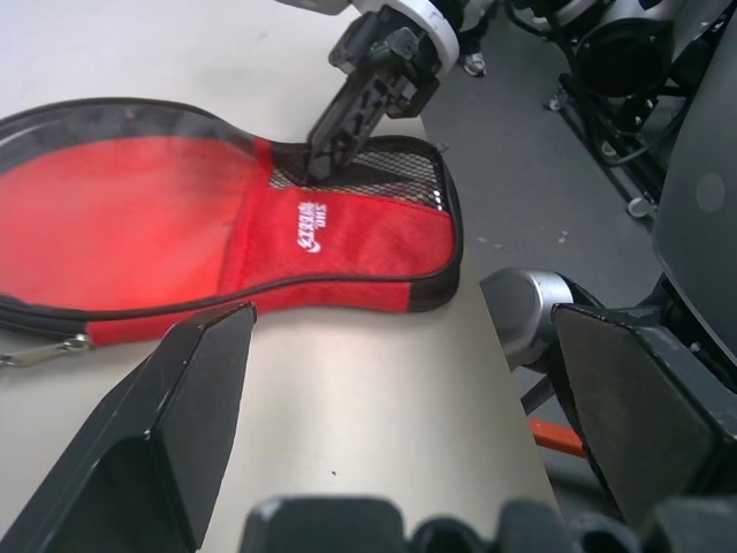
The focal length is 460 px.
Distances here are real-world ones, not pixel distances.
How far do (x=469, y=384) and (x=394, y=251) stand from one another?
7.5cm

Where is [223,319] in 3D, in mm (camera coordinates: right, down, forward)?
(-28, 7, 85)

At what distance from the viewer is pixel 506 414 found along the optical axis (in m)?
0.215

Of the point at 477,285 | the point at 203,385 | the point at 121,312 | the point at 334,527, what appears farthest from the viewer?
the point at 477,285

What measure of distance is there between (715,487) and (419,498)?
0.141 m

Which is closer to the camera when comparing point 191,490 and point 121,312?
point 191,490

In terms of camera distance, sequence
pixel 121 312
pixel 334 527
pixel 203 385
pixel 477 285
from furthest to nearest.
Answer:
pixel 477 285 > pixel 121 312 > pixel 203 385 > pixel 334 527

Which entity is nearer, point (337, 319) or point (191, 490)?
point (191, 490)

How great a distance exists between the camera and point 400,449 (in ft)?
0.647

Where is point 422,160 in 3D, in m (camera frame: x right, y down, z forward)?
(0.031, -0.075, 0.277)

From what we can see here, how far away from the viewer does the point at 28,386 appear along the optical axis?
7.17 inches

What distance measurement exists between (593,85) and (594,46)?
26 millimetres

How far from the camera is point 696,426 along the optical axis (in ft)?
0.203

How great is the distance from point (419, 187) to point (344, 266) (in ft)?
0.253

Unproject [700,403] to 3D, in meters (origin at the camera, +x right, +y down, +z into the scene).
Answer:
(0.046, 0.017, 0.062)

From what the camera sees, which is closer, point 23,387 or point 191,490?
point 191,490

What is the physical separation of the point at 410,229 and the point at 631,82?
0.642 feet

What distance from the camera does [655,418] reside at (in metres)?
0.069

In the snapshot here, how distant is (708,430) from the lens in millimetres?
61

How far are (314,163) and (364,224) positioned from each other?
0.141ft

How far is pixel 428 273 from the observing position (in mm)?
223

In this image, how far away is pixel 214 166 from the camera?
25.4 cm

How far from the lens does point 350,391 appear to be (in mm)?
212
